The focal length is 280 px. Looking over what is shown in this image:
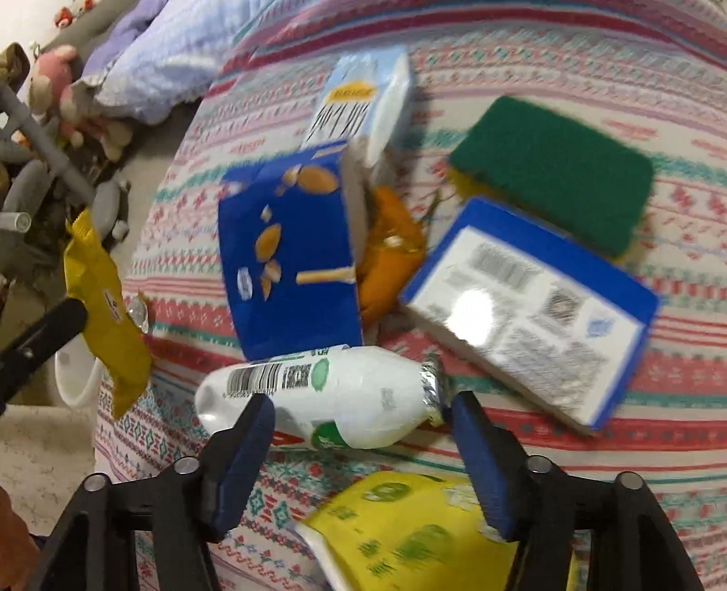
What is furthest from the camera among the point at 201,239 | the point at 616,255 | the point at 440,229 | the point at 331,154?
the point at 201,239

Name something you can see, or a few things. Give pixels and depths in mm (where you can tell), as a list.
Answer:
- blue snack box [291,264]: 133 mm
- white bottle [327,396]: 107 mm
- yellow snack bag [105,309]: 118 mm
- white bin [77,382]

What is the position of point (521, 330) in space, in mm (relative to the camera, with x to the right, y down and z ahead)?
(57, 11, 99)

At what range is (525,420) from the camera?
0.366 ft

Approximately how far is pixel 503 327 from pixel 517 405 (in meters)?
0.041

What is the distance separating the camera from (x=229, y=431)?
0.256 feet

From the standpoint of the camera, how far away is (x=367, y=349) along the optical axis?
0.116 meters

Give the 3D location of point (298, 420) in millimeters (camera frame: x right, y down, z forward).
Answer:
(-25, 46, 111)

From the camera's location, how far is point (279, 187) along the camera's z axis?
0.425 feet

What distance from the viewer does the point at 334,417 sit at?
105mm

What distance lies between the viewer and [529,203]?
0.112 metres

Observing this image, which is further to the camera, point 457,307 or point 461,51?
point 461,51

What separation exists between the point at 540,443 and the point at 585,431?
2.4 centimetres

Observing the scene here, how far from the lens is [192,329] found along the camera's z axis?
202 millimetres

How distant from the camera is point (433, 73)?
19.5cm

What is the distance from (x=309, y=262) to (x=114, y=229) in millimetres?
1189

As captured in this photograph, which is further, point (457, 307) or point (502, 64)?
point (502, 64)

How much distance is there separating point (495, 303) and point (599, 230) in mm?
59
